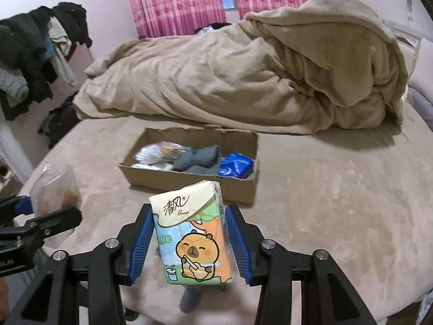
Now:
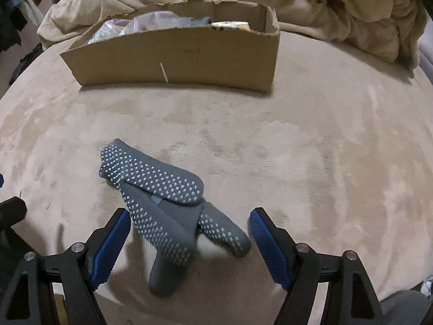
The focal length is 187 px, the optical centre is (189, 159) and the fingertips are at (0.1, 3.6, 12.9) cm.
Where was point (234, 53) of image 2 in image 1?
[229, 188]
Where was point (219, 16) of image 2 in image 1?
[225, 141]
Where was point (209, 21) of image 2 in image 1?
[218, 149]
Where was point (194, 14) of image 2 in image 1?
[208, 139]
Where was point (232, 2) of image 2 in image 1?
[235, 131]
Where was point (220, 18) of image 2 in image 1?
[226, 143]
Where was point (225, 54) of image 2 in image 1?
[224, 188]
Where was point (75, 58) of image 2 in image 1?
[128, 171]
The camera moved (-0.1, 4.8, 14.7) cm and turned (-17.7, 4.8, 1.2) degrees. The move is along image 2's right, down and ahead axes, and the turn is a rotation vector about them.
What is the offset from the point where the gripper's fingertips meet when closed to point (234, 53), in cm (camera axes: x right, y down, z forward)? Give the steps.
In image 1: (229, 188)
Lens distortion: too large to triangulate
Depth ≈ 14.1 cm
Right of the camera ≈ 3.9 cm
Down from the camera ≈ -9.2 cm
Offset = (right, down, depth) − fingertips = (3.9, -9.2, 14.1) − (0.1, 3.6, 12.9) = (3.8, -12.8, 1.2) cm
Between the fingers? no
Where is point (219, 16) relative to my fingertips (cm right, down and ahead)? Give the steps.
In image 1: (225, 141)
Lens distortion: too large to triangulate
Depth ≈ 19.9 cm
Right of the camera ≈ 4.1 cm
Down from the camera ≈ -19.6 cm
Offset = (right, down, depth) − fingertips = (4.1, -19.6, 19.9) − (0.1, 3.6, 12.9) = (4.0, -23.2, 7.0) cm
Between the fingers? no
